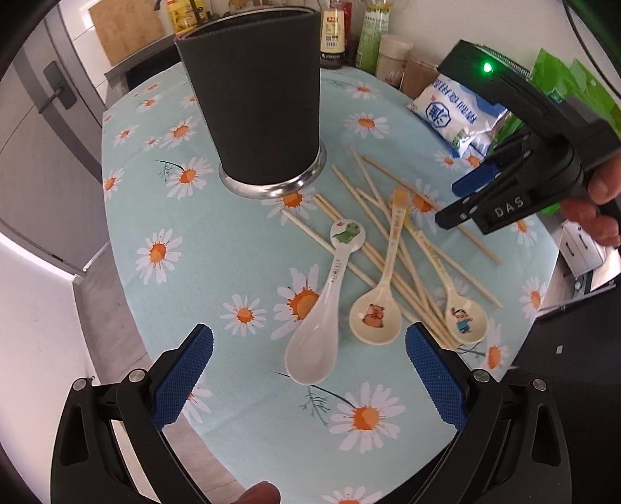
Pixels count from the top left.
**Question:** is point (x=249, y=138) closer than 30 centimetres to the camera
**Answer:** yep

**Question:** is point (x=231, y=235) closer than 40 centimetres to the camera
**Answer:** yep

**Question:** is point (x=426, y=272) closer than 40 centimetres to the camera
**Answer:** yep

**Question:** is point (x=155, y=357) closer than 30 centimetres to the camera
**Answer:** yep

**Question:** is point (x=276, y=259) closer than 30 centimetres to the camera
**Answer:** yep

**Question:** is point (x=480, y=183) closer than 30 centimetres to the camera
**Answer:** yep

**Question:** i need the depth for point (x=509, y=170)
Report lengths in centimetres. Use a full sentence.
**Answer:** From where the picture was taken, point (x=509, y=170) is about 10.8 centimetres away.

